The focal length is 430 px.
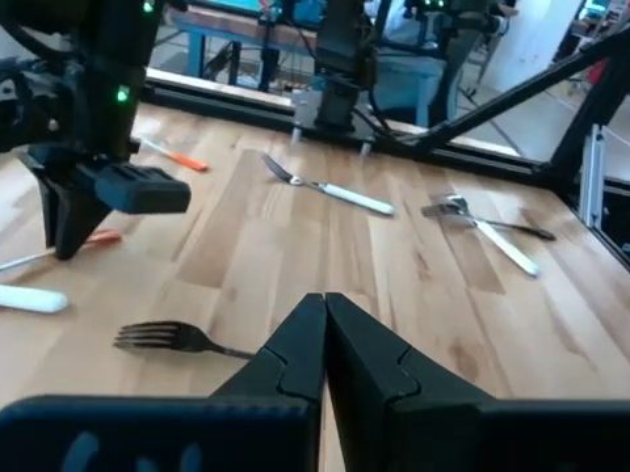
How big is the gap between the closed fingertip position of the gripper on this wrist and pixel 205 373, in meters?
0.19

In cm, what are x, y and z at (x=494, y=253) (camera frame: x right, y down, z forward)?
(19.9, 2.0, 48.5)

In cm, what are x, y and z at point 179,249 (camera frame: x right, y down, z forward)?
(-12.0, 1.2, 36.9)

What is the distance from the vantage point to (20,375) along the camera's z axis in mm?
238

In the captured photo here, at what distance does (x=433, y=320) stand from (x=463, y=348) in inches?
1.29

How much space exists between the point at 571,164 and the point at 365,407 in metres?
0.71

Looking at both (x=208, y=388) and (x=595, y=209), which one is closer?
(x=208, y=388)

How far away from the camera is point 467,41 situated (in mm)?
1720

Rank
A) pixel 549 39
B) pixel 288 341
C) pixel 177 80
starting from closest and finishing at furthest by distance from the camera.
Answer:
pixel 288 341 < pixel 177 80 < pixel 549 39

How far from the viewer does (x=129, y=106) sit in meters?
0.28

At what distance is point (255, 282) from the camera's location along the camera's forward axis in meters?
0.36

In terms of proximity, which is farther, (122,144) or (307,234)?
(307,234)

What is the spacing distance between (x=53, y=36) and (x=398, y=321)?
0.33 m

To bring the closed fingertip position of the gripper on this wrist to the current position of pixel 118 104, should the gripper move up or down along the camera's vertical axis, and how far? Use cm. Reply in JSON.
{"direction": "up", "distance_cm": 10.8}

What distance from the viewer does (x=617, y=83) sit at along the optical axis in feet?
1.98

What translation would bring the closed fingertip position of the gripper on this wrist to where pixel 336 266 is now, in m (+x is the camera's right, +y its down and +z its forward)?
(0.016, 0.009, 0.291)

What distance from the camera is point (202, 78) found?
5.525ft

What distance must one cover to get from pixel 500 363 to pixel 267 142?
0.42 meters

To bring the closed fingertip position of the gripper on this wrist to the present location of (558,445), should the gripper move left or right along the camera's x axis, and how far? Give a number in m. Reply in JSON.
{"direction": "right", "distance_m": 0.018}

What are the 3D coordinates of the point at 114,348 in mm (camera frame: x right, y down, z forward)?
(-131, 74, 270)

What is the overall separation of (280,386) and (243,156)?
0.52m

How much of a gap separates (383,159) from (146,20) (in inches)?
17.36

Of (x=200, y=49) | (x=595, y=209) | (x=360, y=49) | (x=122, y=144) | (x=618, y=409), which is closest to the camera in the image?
(x=618, y=409)

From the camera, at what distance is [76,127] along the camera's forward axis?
26.5 centimetres

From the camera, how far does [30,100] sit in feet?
0.78

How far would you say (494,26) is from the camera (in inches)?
59.09

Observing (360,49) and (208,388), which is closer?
(208,388)
